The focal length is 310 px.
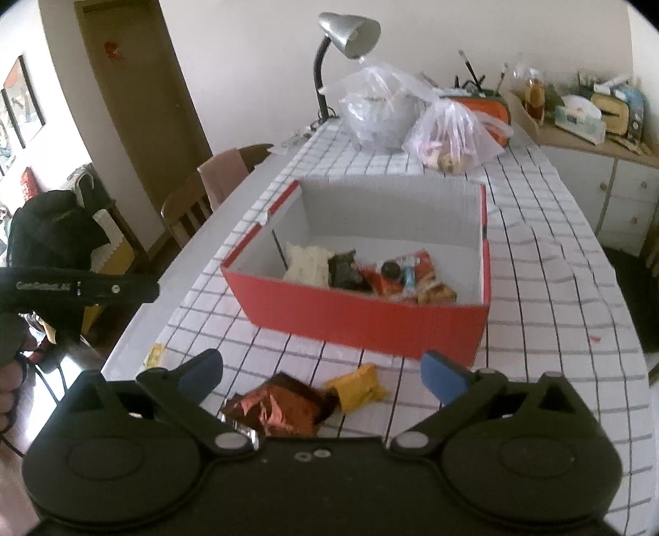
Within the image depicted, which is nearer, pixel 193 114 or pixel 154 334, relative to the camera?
pixel 154 334

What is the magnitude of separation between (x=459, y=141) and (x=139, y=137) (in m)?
2.289

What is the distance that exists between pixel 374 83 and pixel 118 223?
1828mm

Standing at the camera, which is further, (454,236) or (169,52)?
(169,52)

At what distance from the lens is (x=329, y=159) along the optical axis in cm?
75.8

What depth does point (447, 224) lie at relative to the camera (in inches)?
16.10

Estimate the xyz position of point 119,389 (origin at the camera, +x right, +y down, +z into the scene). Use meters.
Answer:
(-0.058, 0.031, 0.070)

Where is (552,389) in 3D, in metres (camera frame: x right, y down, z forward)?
(0.068, 0.033, 0.068)

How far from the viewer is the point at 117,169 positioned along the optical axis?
170.5 centimetres

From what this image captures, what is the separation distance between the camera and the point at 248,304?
0.358 metres

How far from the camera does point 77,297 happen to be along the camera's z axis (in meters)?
0.146

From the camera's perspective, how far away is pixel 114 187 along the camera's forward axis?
5.592 ft

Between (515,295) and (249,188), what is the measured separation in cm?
64.2

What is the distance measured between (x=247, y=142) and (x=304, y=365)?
1161 millimetres

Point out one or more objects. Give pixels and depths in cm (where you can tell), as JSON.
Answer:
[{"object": "cluttered sideboard", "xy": [596, 119]}, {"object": "crumpled brown wrapper", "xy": [276, 407], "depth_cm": 25.4}, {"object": "red box", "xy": [371, 319], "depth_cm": 28.1}, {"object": "dark packet", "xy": [343, 270], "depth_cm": 39.3}, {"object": "small yellow packet", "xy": [154, 354], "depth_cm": 38.6}, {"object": "red packet", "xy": [426, 269], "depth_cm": 36.3}]

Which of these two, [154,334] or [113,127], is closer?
[154,334]

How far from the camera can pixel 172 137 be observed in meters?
2.208

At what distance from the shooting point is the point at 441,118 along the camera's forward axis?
0.535m
